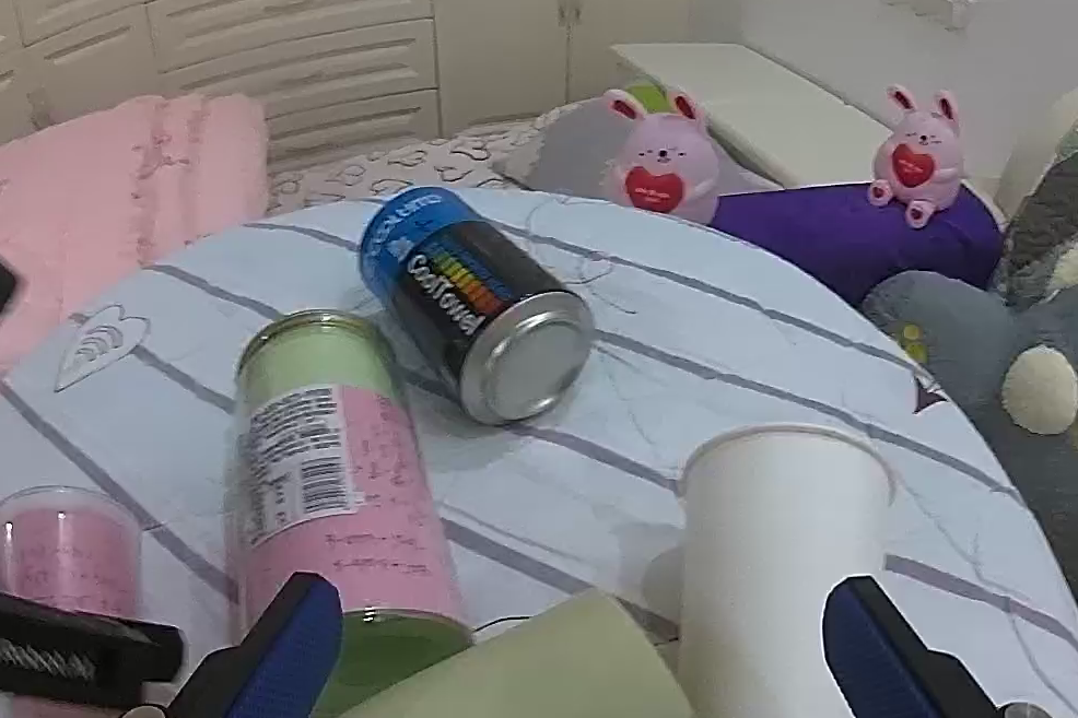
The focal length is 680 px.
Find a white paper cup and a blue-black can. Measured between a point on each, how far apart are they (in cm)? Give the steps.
White paper cup: at (787, 505), depth ≈ 17.8 cm
Blue-black can: at (490, 318), depth ≈ 24.4 cm
Offset in the image plane ≈ 10.7 cm
Depth offset = 24.4 - 17.8 = 6.6 cm
Total distance = sqrt(offset in the image plane^2 + depth offset^2) = sqrt(10.7^2 + 6.6^2) = 12.6 cm
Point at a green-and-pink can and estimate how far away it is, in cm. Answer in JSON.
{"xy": [331, 491], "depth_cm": 17.7}
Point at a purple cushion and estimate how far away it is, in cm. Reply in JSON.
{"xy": [848, 244], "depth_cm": 69.2}
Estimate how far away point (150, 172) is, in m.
0.903
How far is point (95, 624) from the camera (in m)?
0.125
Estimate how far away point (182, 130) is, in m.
1.049
